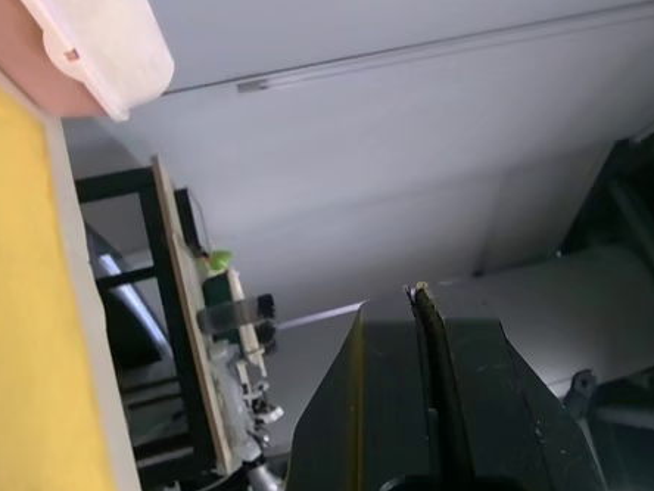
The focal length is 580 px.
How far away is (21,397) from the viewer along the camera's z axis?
1.320 feet

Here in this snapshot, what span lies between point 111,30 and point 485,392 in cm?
56.7

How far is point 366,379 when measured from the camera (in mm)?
68

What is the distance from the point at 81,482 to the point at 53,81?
377mm

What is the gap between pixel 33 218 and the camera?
1.684 feet

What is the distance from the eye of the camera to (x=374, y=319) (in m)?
0.078

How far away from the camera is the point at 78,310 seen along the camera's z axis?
0.575 metres

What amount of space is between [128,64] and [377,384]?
61.0 centimetres

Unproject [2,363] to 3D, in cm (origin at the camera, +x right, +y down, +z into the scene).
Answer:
(-21.3, 7.7, 38.6)

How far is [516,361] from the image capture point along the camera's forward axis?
7.1 centimetres

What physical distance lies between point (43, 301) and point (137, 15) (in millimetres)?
269

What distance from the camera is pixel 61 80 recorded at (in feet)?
1.917

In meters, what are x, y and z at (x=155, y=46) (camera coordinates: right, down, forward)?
(-0.174, -0.201, 0.596)

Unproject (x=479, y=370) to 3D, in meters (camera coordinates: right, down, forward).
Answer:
(0.018, 0.015, 0.068)

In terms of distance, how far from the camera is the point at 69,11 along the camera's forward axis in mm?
495

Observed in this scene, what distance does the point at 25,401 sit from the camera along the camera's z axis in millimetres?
406
